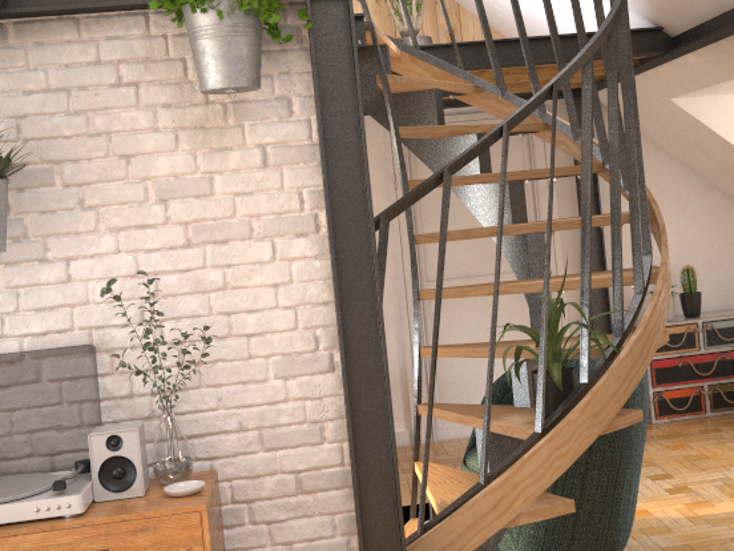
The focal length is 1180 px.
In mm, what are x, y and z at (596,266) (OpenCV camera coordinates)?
(1652, -60, 8394)

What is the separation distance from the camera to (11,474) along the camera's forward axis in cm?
357

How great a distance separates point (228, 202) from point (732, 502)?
3.62 metres

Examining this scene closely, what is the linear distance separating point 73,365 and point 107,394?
13cm

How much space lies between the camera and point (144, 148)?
11.8 ft

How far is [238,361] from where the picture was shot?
11.9 ft

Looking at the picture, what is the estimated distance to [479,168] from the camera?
5.22 meters

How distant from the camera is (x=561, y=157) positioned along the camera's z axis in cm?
843

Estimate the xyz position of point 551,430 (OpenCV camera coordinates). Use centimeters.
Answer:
(62, 52, 396)

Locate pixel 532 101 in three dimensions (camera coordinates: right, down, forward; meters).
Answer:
(0.56, -0.58, 3.91)

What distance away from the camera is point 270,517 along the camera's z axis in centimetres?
366

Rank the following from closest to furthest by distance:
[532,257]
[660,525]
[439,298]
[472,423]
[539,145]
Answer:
[439,298]
[472,423]
[532,257]
[660,525]
[539,145]

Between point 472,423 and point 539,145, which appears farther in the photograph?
point 539,145

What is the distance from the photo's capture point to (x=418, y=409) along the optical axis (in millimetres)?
4820

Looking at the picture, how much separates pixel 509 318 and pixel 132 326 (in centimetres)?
527

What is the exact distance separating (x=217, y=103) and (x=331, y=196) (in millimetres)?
444

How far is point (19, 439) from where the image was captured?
358cm

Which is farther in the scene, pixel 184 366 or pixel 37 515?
pixel 184 366

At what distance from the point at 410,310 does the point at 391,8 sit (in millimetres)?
2120

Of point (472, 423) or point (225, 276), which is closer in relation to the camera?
point (225, 276)

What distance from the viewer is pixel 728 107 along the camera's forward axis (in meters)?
7.20

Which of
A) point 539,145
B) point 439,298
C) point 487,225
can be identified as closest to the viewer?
point 439,298

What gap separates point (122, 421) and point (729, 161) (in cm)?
522
